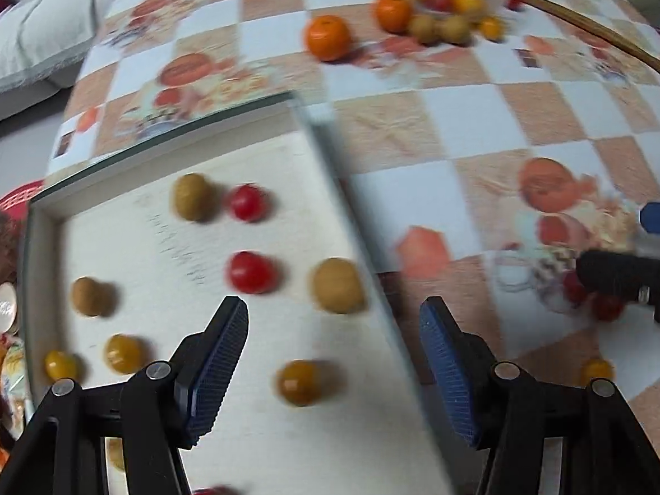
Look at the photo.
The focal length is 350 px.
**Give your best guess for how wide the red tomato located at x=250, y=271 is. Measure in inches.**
1.0 inches

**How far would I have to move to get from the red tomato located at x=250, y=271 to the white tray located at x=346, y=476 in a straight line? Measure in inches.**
4.6 inches

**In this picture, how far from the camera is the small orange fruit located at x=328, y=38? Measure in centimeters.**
23.3 centimeters

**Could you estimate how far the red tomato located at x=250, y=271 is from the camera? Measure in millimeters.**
165 millimeters

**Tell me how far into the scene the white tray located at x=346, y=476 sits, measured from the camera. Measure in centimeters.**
13.5 centimeters

